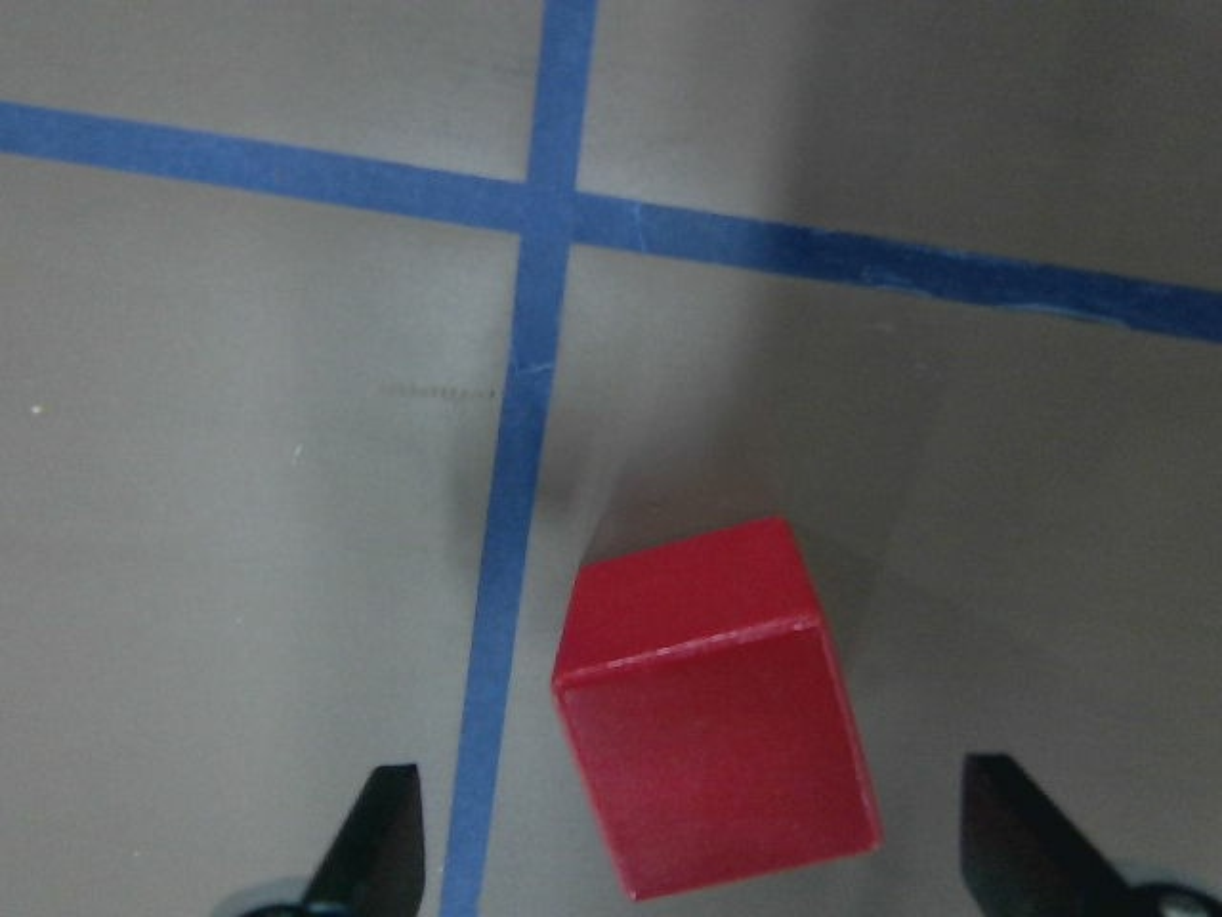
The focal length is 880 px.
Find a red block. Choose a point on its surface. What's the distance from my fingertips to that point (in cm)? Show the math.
Where the fingertips would meet: at (684, 779), depth: about 16.0 cm
Red block: at (701, 702), depth: about 14.6 cm
Forward = object depth - fingertip depth = 14.6 - 16.0 = -1.4 cm
Right of the fingertips: about 0.2 cm
Down from the fingertips: about -1.8 cm
Straight-line distance = sqrt(forward^2 + right^2 + down^2) = sqrt((-1.4)^2 + 0.2^2 + (-1.8)^2) = 2.3 cm
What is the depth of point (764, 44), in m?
0.160
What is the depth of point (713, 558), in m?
0.173
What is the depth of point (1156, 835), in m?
0.204
